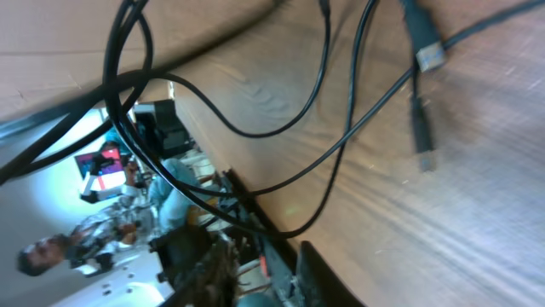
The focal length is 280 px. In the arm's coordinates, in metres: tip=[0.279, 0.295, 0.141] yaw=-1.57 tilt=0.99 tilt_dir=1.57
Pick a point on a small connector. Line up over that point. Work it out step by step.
Small connector: at (428, 49)
Spot straight below the gripper: (474, 153)
Error right in the picture ≈ -0.042 m
Error up in the picture ≈ 0.058 m
Picture right, in the arm's axes = (cos(yaw), sin(yaw)) = (cos(-1.57), sin(-1.57)) = (0.001, -1.000)
Picture up, in the arm's axes = (-sin(yaw), cos(yaw)) = (1.000, 0.001)
Move = error right · picture right + error up · picture up = -0.042 · (0.001, -1.000) + 0.058 · (1.000, 0.001) = (0.058, 0.042) m
Goal = tip + move = (0.279, 0.295) + (0.058, 0.042) = (0.337, 0.337) m
Length of the move = √(0.058² + 0.042²) = 0.072 m
Lined up before moving (within 0.02 m)? 0.072 ≥ 0.02, so no
